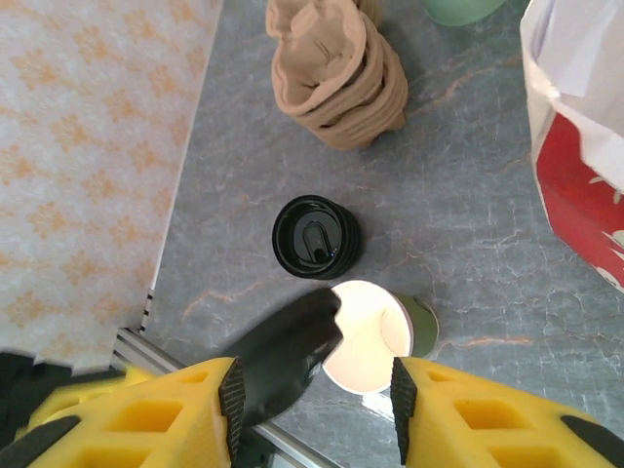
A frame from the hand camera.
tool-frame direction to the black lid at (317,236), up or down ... down
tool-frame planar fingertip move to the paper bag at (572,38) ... 8.5 cm right and 7.5 cm up
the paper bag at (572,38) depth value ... 12.5 cm
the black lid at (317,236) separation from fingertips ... 32.8 cm
